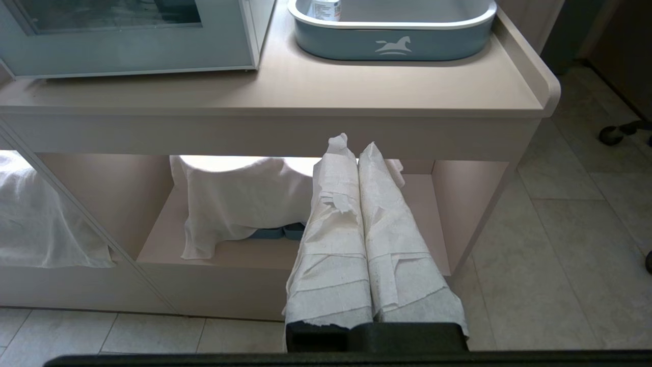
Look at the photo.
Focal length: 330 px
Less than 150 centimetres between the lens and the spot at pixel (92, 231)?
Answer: yes
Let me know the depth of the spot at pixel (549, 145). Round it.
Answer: roughly 166 centimetres
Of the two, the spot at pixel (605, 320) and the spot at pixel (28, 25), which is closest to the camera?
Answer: the spot at pixel (28, 25)
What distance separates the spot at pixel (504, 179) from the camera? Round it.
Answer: roughly 56 centimetres
